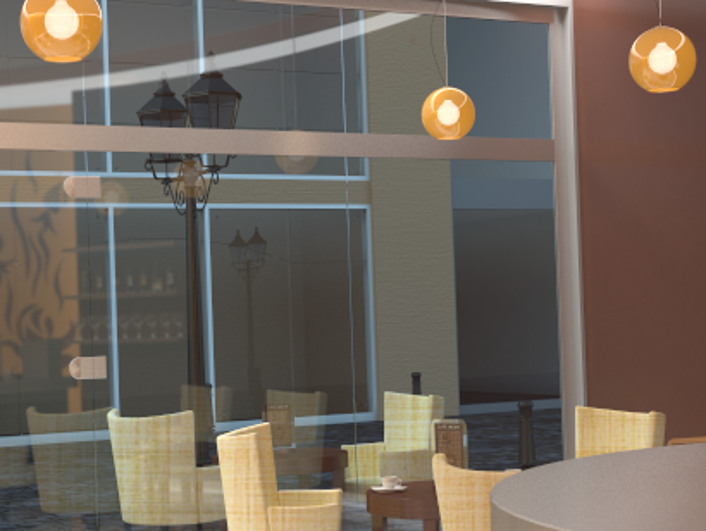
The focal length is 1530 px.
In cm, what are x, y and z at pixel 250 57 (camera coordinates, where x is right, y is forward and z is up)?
(-60, 896, 121)

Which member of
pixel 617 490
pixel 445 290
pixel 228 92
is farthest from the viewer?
pixel 445 290

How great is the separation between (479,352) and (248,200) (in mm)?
1829

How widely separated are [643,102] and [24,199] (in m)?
3.78

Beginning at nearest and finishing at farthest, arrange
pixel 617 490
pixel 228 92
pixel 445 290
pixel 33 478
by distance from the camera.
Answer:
pixel 617 490
pixel 33 478
pixel 228 92
pixel 445 290

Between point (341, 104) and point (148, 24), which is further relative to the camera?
point (341, 104)

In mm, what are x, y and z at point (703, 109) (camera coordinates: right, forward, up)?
(2032, 8907, 903)

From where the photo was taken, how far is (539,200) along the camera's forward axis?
32.5 feet

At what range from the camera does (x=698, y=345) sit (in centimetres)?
897

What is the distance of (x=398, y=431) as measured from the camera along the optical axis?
932 cm

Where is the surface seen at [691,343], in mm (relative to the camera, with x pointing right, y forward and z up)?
(1993, 9021, -462)

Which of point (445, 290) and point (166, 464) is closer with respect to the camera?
point (166, 464)

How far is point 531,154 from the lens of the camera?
9.88 m

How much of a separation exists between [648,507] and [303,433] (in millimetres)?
5868

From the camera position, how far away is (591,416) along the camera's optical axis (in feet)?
26.5

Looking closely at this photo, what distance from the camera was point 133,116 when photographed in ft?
28.2

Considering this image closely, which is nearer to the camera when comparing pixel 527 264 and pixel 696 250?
pixel 696 250

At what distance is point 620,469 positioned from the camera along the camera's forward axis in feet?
13.2

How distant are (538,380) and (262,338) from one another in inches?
77.9

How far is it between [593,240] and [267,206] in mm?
2228

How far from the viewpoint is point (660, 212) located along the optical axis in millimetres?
9256

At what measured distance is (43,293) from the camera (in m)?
8.30

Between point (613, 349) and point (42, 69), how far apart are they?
3936 mm
